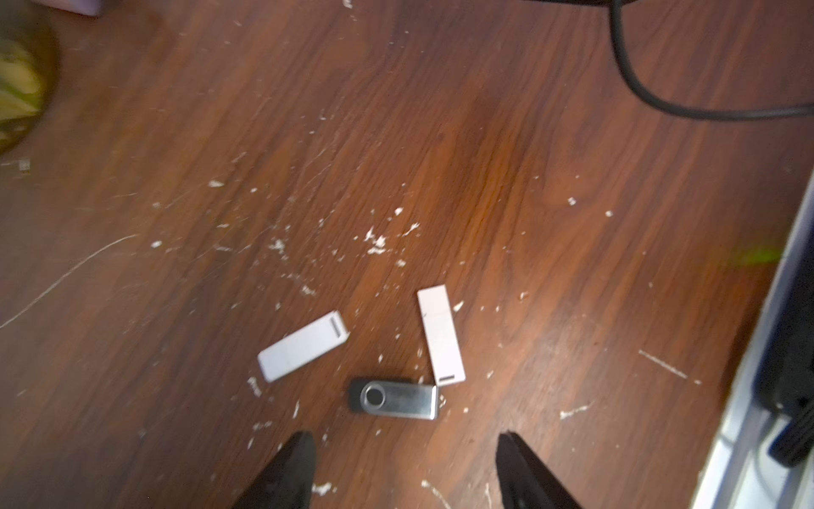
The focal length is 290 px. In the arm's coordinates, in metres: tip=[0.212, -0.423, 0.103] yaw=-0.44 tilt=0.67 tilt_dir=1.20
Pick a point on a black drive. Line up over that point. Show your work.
Black drive: at (397, 399)
Going straight down, the gripper lands at: (414, 387)
Gap right in the picture: about -0.010 m
Gap up in the picture: about -0.006 m
Picture right, in the arm's axes = (cos(yaw), sin(yaw)) = (cos(-0.44), sin(-0.44)) = (0.905, -0.426)
Picture up, in the arm's axes = (-sin(yaw), cos(yaw)) = (0.426, 0.905)
Move = gap right * picture right + gap up * picture up = -0.010 * (0.905, -0.426) + (-0.006) * (0.426, 0.905) = (-0.012, -0.001) m
New position = tip + move = (0.212, -0.423) + (-0.012, -0.001) = (0.200, -0.424) m
Length of the move = sqrt((-0.012)^2 + (-0.001)^2) = 0.012 m
Lined up already (within 0.02 m)? 0.012 < 0.02, so yes
